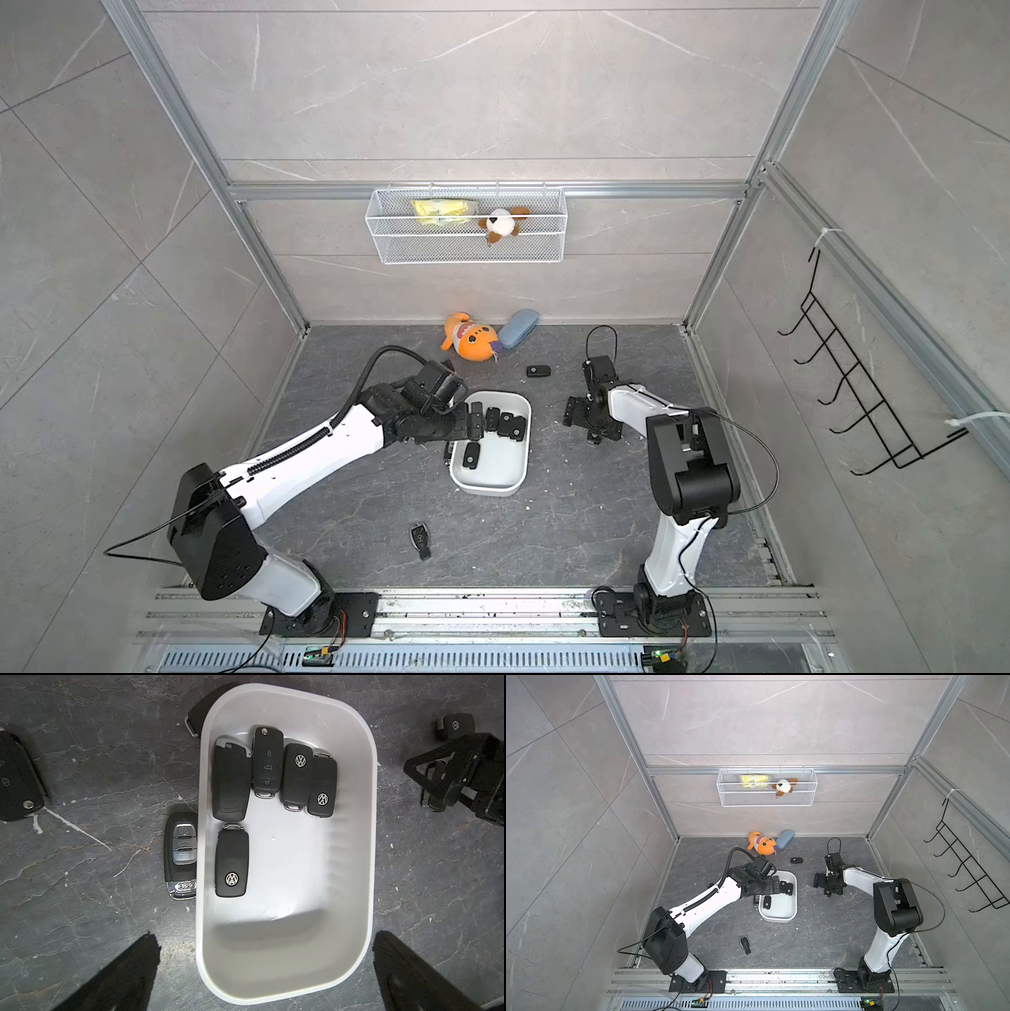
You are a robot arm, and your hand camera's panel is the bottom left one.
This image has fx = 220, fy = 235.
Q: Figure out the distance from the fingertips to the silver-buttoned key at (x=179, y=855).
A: 6 inches in a straight line.
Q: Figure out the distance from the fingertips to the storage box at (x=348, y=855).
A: 7 inches in a straight line.
